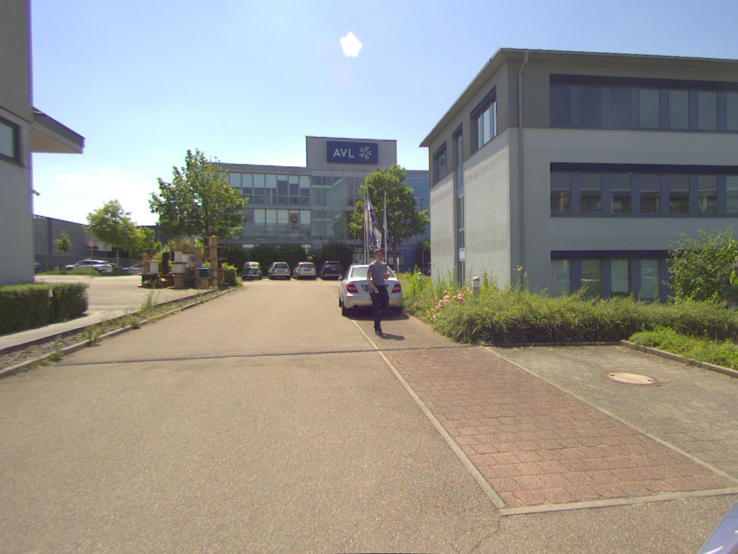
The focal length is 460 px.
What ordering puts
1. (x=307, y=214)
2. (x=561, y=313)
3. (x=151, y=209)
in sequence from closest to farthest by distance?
(x=561, y=313)
(x=151, y=209)
(x=307, y=214)

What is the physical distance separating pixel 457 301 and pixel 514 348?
197cm

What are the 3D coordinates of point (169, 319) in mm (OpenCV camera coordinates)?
(-5459, 1113, 12819)

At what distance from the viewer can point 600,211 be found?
17101 mm

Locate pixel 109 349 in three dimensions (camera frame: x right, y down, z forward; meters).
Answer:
(-4.65, 1.25, 8.41)

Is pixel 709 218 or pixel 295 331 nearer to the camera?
pixel 295 331

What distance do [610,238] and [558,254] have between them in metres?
2.11

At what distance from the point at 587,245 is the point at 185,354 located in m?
14.7

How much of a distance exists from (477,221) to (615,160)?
6032 millimetres

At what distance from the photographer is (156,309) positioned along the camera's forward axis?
1376 centimetres

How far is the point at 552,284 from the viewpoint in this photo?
1684 cm

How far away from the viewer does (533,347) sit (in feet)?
26.1

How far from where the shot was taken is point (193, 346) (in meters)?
8.59

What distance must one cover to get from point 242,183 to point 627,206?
128 ft

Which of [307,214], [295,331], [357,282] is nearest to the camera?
[295,331]

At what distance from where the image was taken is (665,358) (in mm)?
7241

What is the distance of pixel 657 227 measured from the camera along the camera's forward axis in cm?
1714

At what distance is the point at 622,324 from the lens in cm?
893

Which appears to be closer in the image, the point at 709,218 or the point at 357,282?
the point at 357,282

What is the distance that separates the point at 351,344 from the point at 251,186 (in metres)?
42.9

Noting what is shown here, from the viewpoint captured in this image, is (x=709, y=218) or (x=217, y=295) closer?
(x=709, y=218)

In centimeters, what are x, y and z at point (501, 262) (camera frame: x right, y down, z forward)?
(521, -53, 1776)

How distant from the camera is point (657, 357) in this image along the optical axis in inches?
290
